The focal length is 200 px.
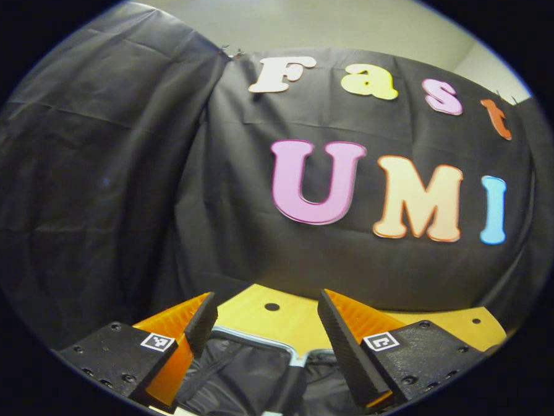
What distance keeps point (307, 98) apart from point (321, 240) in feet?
1.874

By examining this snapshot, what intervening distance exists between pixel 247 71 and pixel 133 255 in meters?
0.988

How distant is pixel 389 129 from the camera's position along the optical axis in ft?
1.768

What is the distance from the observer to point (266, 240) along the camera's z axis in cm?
68.2

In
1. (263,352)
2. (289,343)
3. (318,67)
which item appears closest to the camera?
(263,352)

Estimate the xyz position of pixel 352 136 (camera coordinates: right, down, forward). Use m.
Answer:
(0.249, -0.264, 0.574)

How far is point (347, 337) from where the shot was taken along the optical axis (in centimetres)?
7.1

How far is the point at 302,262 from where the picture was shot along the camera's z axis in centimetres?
63.6

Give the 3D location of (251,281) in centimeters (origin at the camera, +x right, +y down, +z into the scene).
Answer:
(-9.5, 32.6, 71.5)

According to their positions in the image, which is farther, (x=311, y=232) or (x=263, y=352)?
(x=311, y=232)

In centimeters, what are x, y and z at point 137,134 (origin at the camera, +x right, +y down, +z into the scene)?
(-46.5, -28.2, 50.0)

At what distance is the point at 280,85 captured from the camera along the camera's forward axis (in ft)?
2.130

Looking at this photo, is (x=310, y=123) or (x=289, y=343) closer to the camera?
(x=289, y=343)

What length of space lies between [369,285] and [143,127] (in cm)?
96.6

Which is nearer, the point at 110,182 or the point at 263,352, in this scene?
the point at 263,352

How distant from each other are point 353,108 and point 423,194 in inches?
15.81

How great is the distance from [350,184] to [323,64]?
0.611 m

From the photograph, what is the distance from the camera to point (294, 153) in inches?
24.48

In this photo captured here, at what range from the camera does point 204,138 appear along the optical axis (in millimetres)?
735

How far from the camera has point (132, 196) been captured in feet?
1.757

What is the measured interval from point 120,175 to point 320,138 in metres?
0.669

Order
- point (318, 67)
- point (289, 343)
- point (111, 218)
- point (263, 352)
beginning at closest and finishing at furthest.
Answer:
point (263, 352), point (289, 343), point (111, 218), point (318, 67)

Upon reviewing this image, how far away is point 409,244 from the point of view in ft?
1.673
